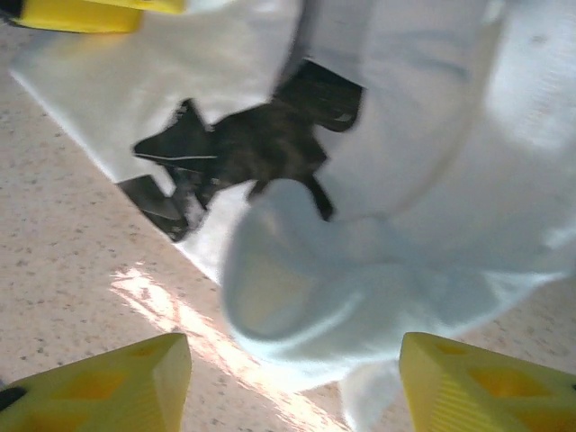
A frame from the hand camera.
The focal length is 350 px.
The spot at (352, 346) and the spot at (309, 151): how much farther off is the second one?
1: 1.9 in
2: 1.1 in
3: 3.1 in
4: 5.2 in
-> 2: 1.1 in
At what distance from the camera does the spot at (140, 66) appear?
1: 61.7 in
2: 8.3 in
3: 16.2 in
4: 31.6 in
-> 2: 8.3 in
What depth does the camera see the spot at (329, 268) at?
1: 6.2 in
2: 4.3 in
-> 1: 6.2 in
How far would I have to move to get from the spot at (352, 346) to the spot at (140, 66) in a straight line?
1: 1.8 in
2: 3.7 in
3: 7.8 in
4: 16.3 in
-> 3: 7.8 in
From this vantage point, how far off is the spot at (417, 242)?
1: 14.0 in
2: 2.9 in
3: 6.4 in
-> 3: 6.4 in
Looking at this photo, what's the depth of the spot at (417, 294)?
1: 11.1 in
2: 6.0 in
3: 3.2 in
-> 2: 6.0 in
